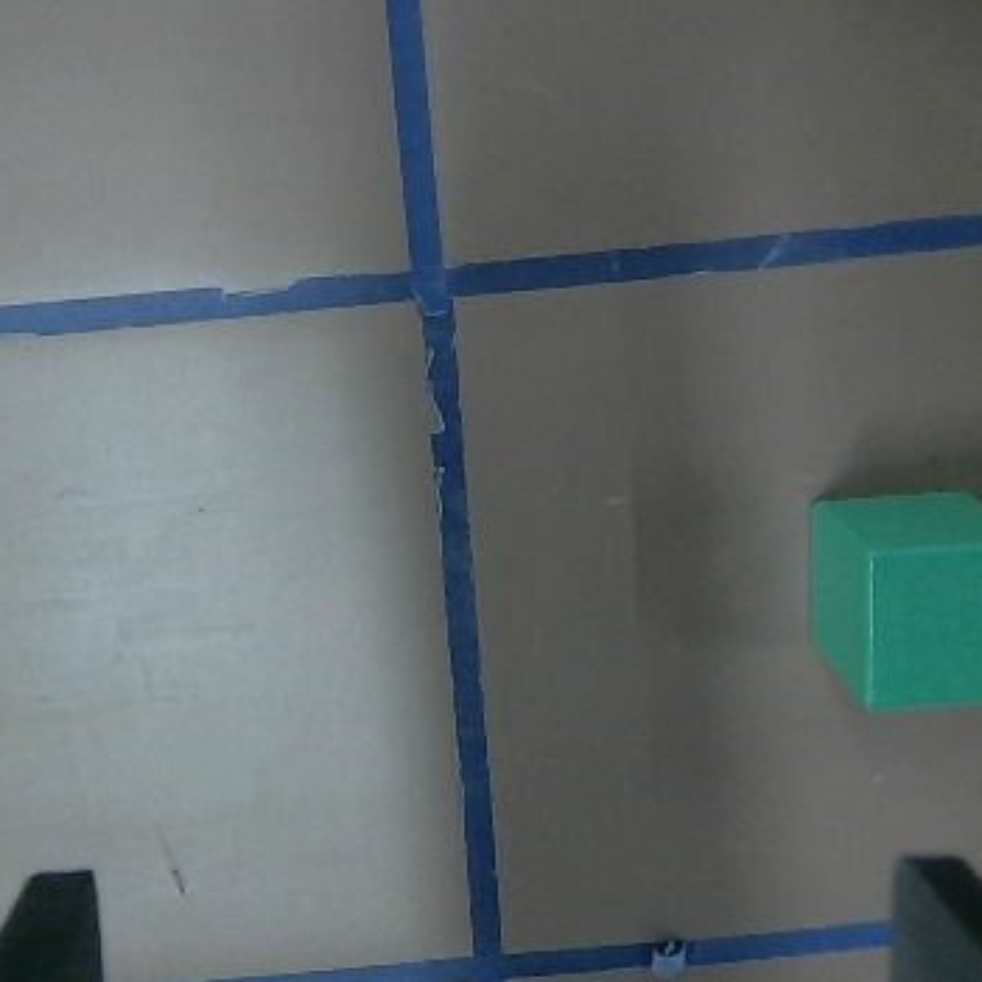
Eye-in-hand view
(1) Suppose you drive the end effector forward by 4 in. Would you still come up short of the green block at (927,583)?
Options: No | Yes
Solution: Yes
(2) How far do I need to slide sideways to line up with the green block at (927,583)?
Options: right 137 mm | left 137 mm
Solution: right 137 mm
